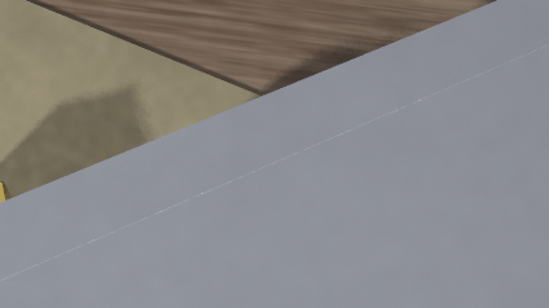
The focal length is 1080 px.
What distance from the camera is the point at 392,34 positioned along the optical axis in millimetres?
649

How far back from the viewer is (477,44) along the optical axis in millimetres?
251

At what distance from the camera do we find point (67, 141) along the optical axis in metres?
0.611

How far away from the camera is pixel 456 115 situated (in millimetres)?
245
